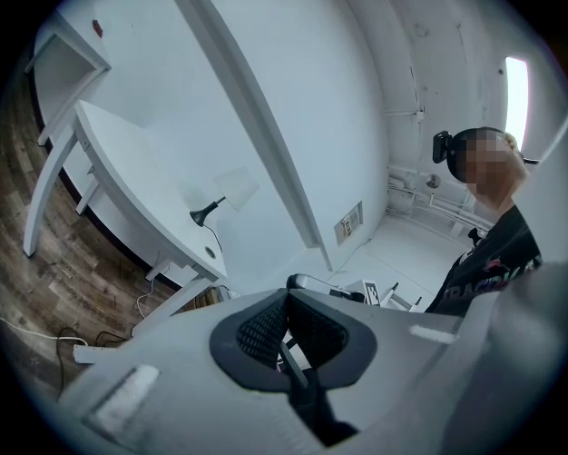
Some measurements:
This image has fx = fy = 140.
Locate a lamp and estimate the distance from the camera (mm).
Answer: column 230, row 189, 591 mm
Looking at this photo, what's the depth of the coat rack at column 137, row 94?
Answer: not in view
